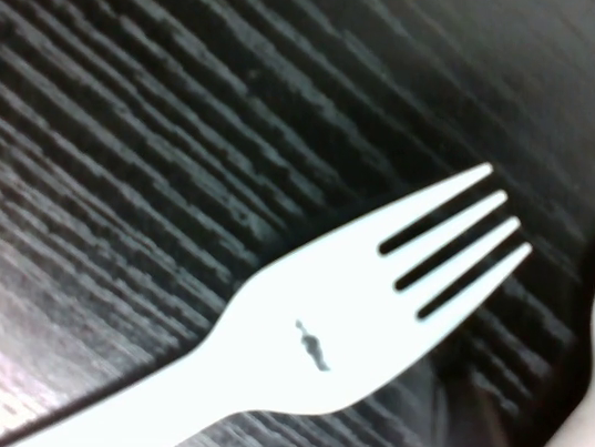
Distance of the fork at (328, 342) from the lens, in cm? 10.7 cm
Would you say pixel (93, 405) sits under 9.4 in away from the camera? yes
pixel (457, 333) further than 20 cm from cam no
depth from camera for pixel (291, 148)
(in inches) 4.3 in
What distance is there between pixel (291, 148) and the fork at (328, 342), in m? 0.032 m
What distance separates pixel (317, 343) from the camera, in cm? 10.7 cm
